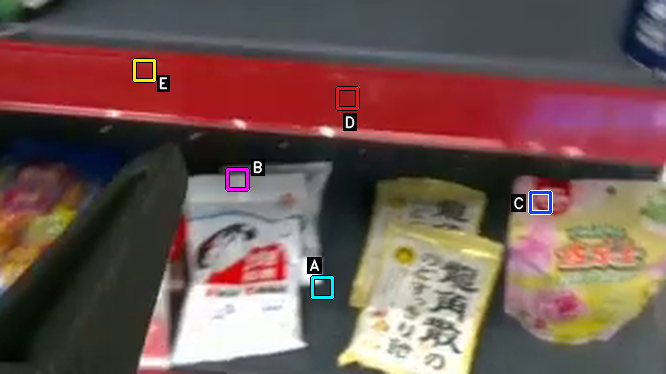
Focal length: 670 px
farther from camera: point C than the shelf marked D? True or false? True
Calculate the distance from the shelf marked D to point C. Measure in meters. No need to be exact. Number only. 0.30
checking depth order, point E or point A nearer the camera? point E
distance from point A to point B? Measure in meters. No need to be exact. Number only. 0.16
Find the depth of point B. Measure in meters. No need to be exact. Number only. 0.81
